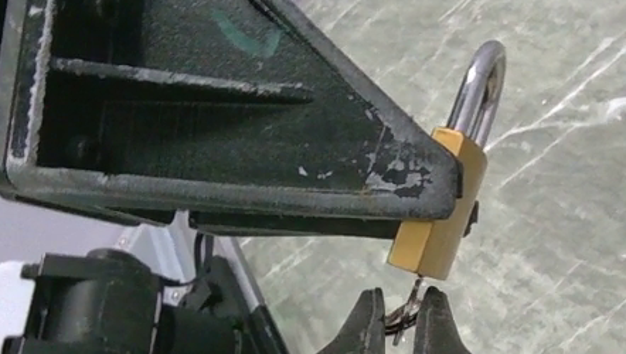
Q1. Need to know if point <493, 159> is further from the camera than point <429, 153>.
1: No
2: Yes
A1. 2

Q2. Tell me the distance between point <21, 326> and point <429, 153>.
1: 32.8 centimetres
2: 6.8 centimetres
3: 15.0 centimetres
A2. 1

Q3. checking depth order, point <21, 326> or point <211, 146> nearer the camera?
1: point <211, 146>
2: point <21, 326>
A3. 1

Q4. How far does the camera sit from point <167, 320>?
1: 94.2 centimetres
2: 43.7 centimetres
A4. 2

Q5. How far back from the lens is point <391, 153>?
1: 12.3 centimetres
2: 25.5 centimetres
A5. 1

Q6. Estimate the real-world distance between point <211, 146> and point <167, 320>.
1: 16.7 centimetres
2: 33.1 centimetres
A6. 2

